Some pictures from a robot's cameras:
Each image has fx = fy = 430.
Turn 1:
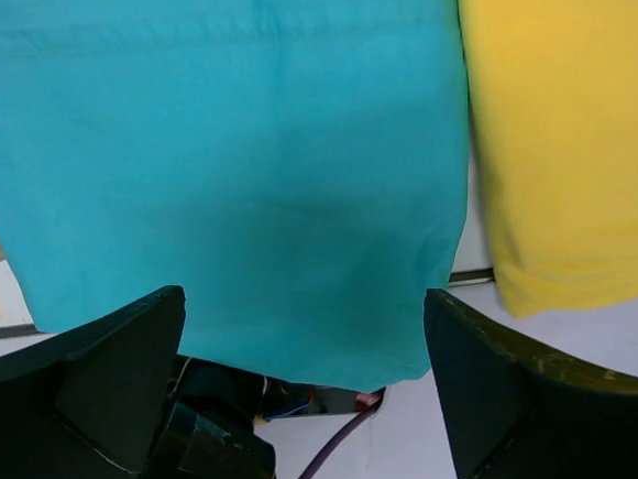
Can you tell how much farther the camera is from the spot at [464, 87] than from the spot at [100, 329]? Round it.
5 inches
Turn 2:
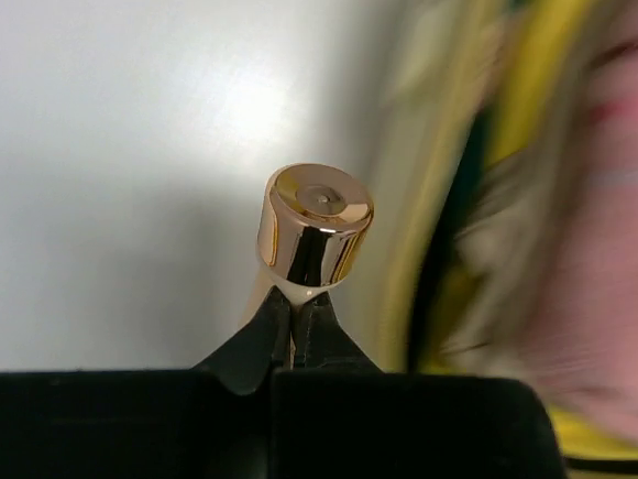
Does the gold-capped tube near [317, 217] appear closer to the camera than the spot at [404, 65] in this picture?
yes
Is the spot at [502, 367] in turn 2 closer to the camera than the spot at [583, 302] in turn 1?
yes
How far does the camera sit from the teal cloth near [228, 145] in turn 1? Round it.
9 inches
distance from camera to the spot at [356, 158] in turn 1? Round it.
9 inches
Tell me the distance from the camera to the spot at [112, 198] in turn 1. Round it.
10 inches
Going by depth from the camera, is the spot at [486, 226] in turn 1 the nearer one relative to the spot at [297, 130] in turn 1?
no
